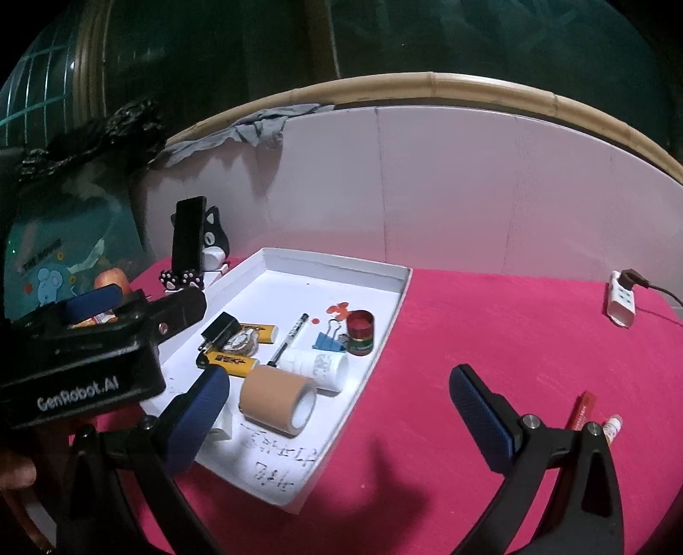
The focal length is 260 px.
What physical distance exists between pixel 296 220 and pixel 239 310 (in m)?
0.172

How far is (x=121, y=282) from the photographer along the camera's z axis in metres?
0.372

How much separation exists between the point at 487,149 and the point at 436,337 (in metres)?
0.259

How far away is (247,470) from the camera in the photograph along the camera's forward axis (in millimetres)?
169

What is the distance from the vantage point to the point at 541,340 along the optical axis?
0.778 ft

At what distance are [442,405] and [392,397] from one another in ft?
0.156

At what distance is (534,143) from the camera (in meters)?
0.245

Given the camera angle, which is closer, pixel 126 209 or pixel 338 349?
pixel 338 349

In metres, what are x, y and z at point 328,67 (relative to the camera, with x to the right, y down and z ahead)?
(-0.020, -0.396, 0.349)

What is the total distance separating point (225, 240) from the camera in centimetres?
43.9

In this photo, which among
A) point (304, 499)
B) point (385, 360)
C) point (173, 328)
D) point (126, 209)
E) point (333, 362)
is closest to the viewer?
point (173, 328)

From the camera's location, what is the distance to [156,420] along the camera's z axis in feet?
0.204

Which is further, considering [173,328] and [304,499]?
[304,499]

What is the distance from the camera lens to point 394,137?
30.9 cm

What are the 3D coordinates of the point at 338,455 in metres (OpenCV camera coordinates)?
(-0.001, 0.134, 0.180)

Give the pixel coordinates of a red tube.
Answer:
[581, 410]

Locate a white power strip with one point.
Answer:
[621,305]

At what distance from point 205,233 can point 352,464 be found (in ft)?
1.407

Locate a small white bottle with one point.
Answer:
(613, 427)

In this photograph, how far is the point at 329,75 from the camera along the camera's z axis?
357mm
